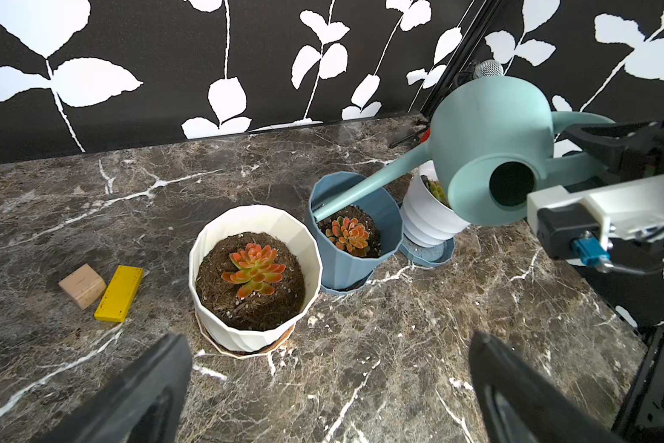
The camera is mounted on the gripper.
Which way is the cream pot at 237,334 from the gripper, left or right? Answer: Left.
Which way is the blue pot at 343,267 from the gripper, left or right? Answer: Right.
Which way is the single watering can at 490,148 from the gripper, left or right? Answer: Right.
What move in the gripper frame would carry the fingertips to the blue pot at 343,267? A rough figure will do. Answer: Right: 0.02 meters, down: 0.17 meters, forward: 0.22 meters.
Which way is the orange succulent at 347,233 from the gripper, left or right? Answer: Right.
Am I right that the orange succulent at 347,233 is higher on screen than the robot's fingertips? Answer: Yes.
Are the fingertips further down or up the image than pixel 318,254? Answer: Down.
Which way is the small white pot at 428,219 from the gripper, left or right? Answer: Right.
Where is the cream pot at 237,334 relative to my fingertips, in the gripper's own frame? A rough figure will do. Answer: Left: 0.08 meters, down: 0.14 meters, forward: 0.11 meters.
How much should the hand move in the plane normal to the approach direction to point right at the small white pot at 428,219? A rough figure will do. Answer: Right: 0.17 meters, down: 0.18 meters.
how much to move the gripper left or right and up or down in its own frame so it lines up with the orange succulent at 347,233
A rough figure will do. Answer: Right: 0.03 meters, down: 0.15 meters.
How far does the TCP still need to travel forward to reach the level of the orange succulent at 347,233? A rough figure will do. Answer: 0.26 meters.
